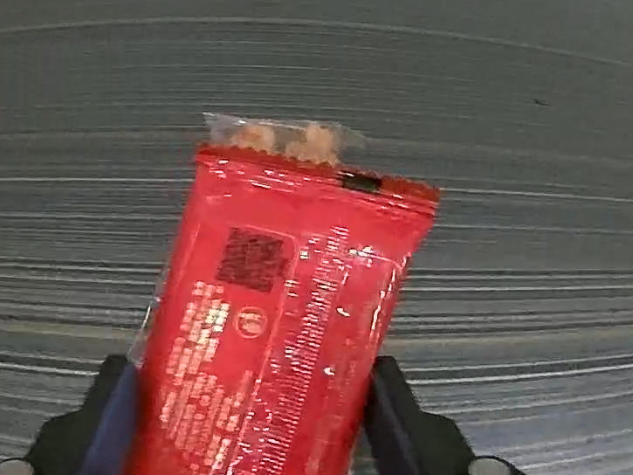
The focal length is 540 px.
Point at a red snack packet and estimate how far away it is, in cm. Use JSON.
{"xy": [278, 363], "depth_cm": 10.9}
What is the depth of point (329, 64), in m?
0.215
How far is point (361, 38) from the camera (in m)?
0.227
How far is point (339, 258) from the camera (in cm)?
11.6
